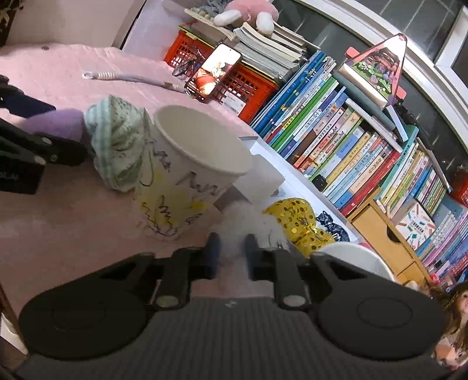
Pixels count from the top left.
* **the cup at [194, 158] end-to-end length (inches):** 3.7
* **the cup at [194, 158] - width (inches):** 2.4
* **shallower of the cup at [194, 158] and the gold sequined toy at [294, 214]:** cup
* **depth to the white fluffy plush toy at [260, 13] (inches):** 18.2
